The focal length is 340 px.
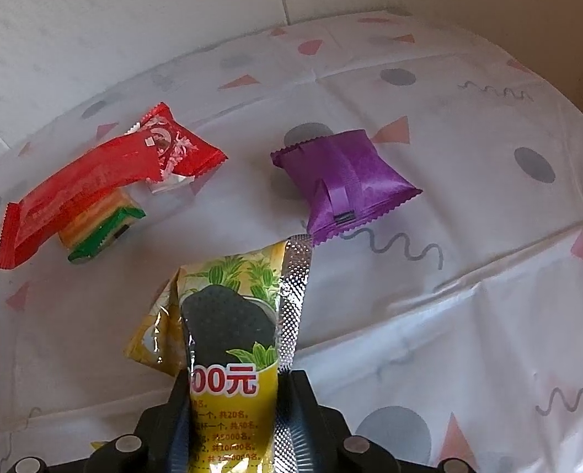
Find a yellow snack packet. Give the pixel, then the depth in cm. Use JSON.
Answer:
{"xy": [232, 384], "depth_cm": 9.7}

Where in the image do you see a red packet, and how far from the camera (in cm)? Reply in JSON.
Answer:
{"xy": [105, 181], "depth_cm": 16.5}

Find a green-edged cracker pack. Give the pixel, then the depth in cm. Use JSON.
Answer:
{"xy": [100, 236], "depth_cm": 16.8}

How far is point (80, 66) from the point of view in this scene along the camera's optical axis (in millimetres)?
294

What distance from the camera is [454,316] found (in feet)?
0.433

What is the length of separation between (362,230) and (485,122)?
13.8cm

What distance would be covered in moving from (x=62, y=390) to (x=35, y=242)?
86mm

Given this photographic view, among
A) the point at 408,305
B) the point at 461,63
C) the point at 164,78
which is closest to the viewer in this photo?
the point at 408,305

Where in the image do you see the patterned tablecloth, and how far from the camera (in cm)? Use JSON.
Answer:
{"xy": [497, 318], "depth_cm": 12.9}

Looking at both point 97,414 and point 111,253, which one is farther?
point 111,253

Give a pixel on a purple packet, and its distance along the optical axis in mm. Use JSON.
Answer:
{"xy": [345, 181], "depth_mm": 148}

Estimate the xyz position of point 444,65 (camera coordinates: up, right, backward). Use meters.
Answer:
(0.153, 0.138, -0.249)

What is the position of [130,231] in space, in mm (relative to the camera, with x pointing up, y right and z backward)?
(5, -93, -181)

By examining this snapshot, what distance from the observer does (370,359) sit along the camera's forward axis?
4.98 inches

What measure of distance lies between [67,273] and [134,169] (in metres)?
0.075

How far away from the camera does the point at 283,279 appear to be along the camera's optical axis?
120 mm

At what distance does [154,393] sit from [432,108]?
0.241 metres

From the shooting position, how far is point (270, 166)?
19.4cm

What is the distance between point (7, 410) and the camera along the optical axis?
4.78 inches

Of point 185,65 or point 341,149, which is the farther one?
point 185,65

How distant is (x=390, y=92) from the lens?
0.226m

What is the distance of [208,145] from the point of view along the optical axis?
193 millimetres
